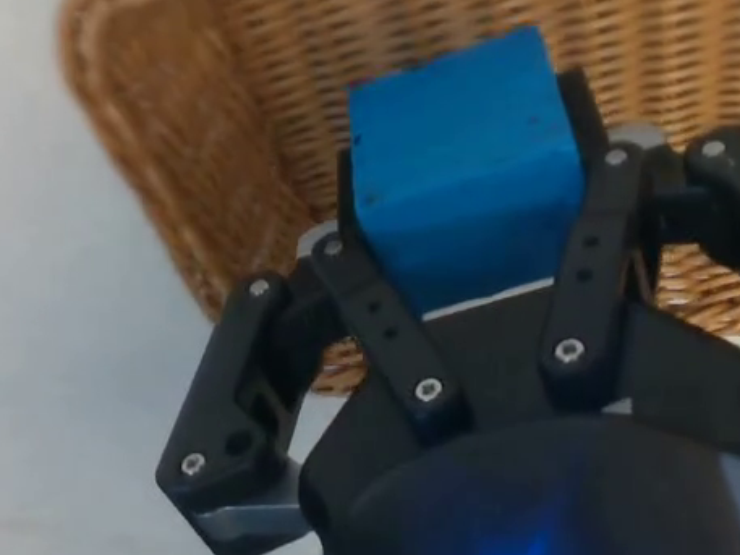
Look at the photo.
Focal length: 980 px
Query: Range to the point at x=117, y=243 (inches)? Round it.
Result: 16
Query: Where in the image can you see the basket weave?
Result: x=253, y=96
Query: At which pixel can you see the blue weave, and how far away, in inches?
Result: not in the image
